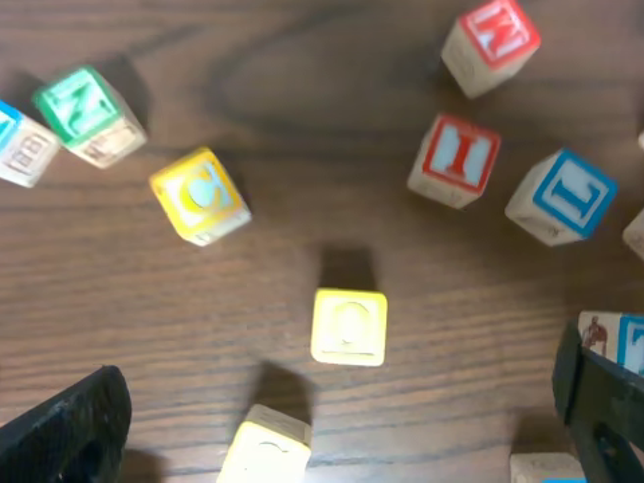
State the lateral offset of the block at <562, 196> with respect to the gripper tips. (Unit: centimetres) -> 10.0 right
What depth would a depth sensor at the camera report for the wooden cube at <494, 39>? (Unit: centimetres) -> 20.0
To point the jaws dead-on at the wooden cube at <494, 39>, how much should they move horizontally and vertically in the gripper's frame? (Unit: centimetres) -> 7.3 right, 7.2 up
